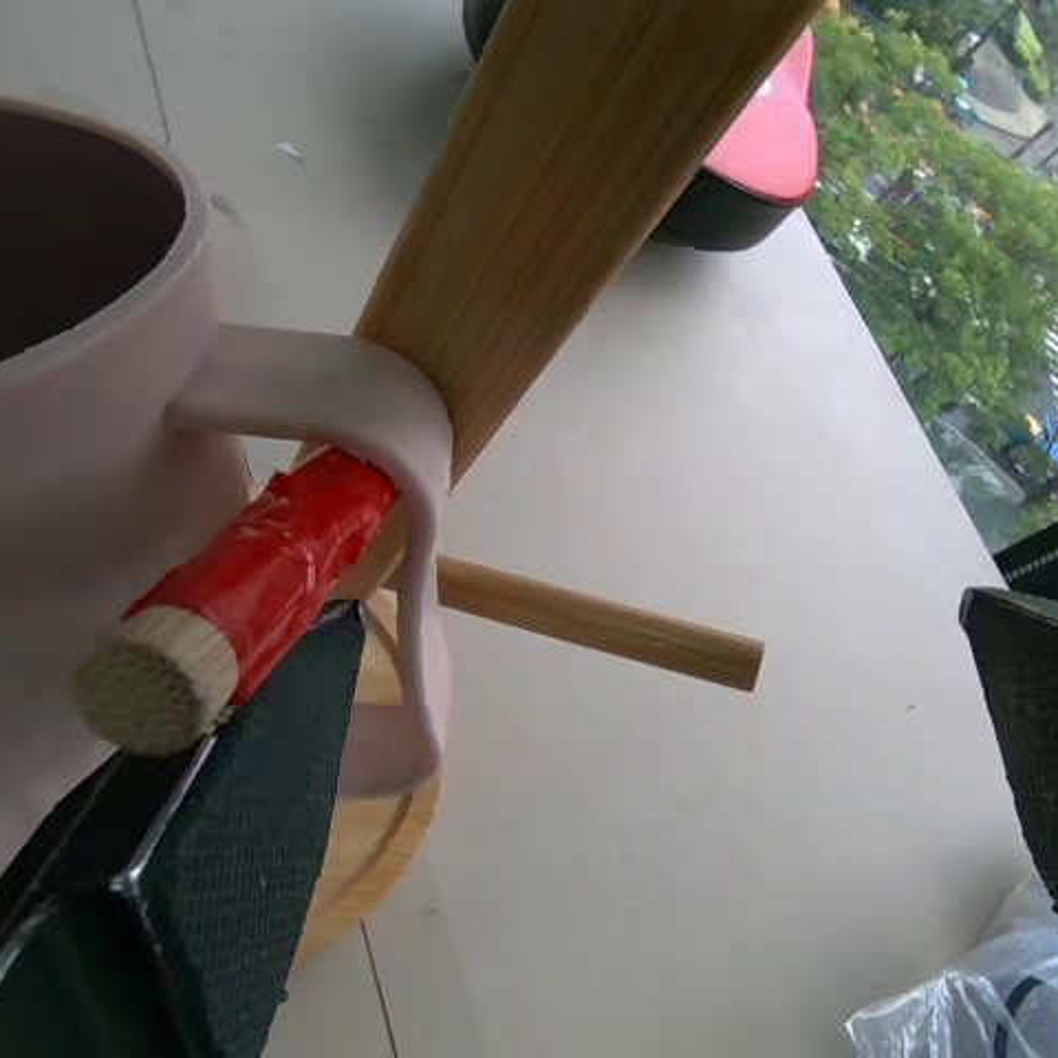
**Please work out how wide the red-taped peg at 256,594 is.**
1.0 cm

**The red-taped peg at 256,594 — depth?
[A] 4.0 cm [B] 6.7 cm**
[B]

